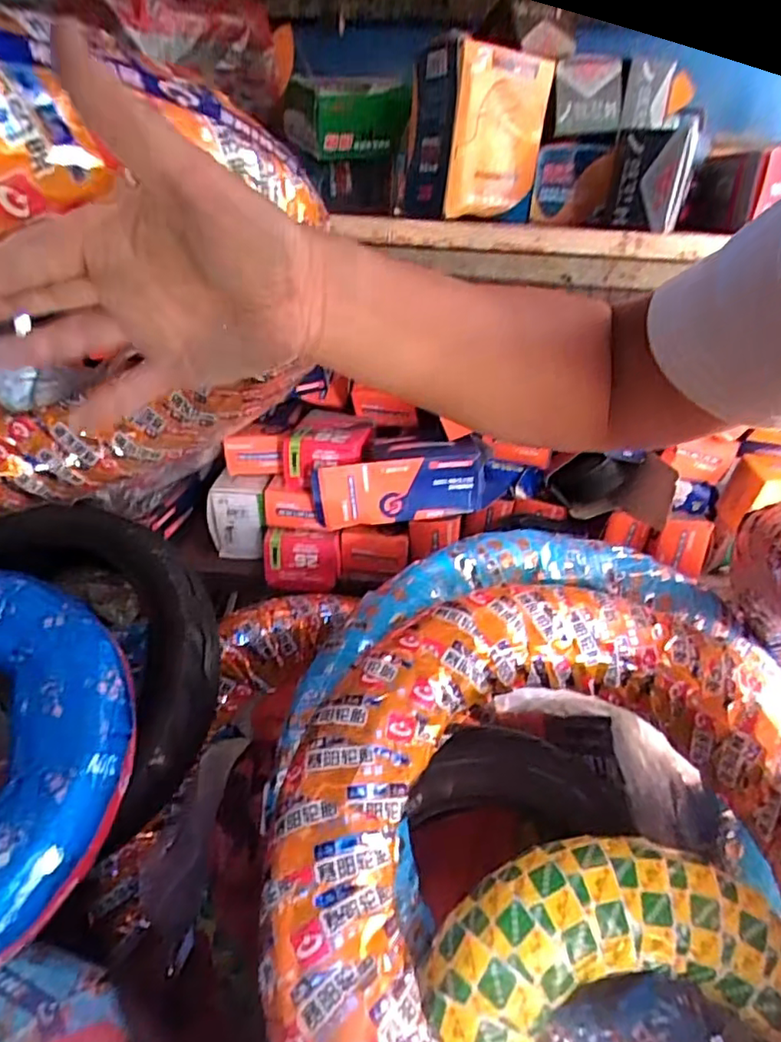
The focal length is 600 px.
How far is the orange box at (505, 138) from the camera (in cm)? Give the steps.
Edge pixels: (505, 47), (487, 219)
Actual size ≈ 14.3 cm
Size in the image = √((505 - 487)² + (219 - 47)²) = 173 px
Depth = focal length × actual size / size in the image = 600 × 14.3 / 173 = 49.6 cm
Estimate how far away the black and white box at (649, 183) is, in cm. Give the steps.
Edge pixels: (682, 121), (658, 233)
Actual size ≈ 8.8 cm
Size in the image = √((682 - 658)² + (233 - 121)²) = 115 px
Depth = focal length × actual size / size in the image = 600 × 8.8 / 115 = 45.9 cm
